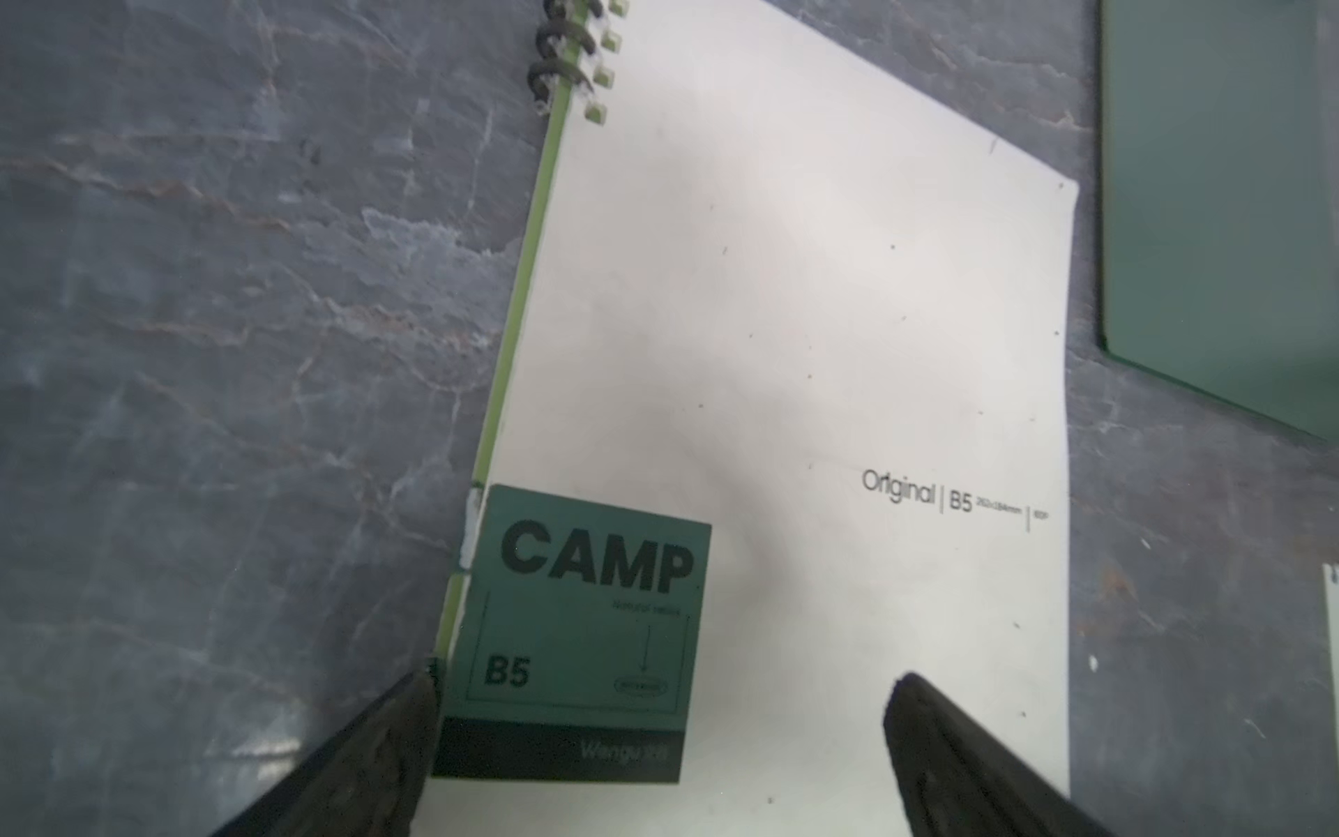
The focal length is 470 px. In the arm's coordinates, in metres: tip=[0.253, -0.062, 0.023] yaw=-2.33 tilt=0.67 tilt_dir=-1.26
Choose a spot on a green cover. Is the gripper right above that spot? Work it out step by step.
Green cover: at (1220, 283)
Going straight down, the gripper lands at: (641, 659)
Error right in the image ≈ 0.285 m
Error up in the image ≈ 0.123 m
Image right, in the arm's axes = (cos(yaw), sin(yaw)) = (cos(-2.33), sin(-2.33)) = (-0.688, -0.725)
Image up, in the arm's axes = (-sin(yaw), cos(yaw)) = (0.725, -0.688)
Move = error right × image right + error up × image up = 0.285 × (-0.688, -0.725) + 0.123 × (0.725, -0.688) = (-0.107, -0.291) m
New position = tip + move = (0.253, -0.062) + (-0.107, -0.291) = (0.146, -0.353) m
Length of the move = √((-0.107)² + (-0.291)²) = 0.310 m
Lined up (within 0.02 m)? 0.310 ≥ 0.02, so no
